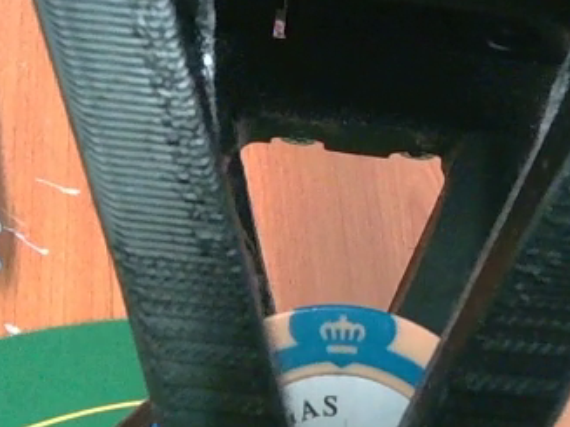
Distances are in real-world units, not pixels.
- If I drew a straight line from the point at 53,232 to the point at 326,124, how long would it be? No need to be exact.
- 0.22 meters.
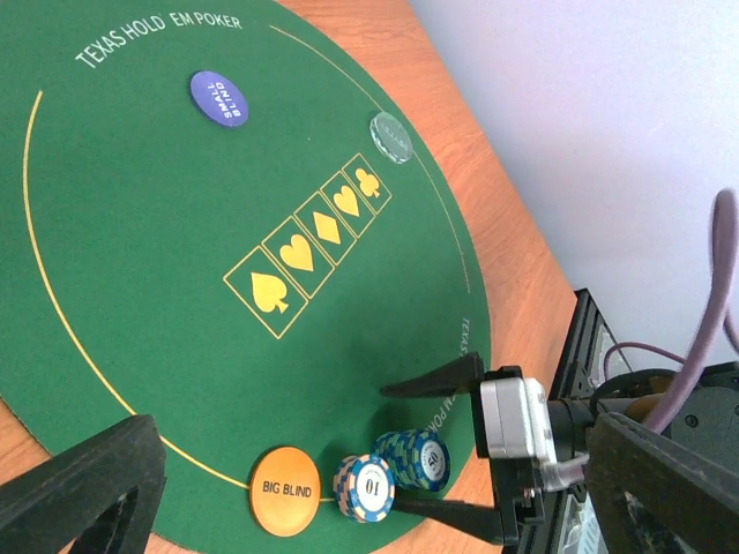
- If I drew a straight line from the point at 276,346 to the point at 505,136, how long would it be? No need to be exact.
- 0.62 meters.
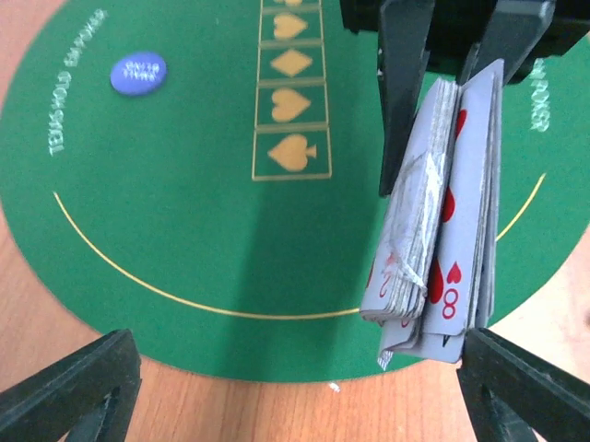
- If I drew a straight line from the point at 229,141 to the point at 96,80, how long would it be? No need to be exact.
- 0.14 meters.
